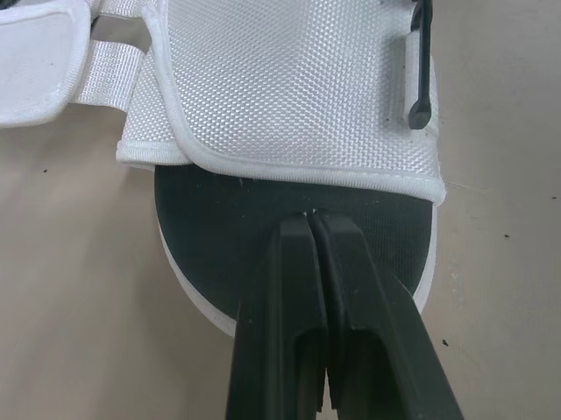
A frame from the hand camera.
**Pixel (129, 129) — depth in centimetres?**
11.7 cm

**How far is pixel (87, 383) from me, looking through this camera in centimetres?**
11.1 cm

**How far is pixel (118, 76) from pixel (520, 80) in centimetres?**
16.1 cm

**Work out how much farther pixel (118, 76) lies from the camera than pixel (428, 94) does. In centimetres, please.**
3.4 cm

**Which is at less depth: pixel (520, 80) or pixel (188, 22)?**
pixel (188, 22)

